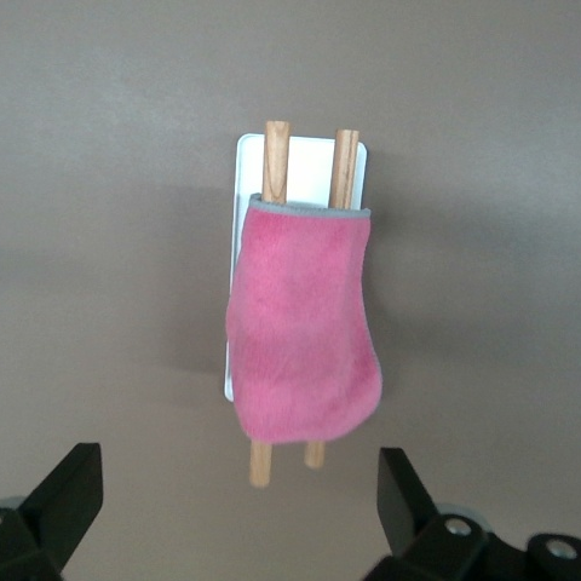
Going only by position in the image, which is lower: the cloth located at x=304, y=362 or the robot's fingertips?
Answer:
the robot's fingertips
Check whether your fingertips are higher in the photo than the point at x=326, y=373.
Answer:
no
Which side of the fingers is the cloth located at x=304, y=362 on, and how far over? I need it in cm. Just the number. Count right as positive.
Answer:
3.2
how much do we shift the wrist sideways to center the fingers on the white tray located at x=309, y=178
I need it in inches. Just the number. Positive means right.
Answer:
1.6
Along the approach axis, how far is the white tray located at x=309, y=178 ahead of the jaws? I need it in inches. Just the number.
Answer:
9.3
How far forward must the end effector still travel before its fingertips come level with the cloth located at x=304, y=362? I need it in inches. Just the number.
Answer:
5.8
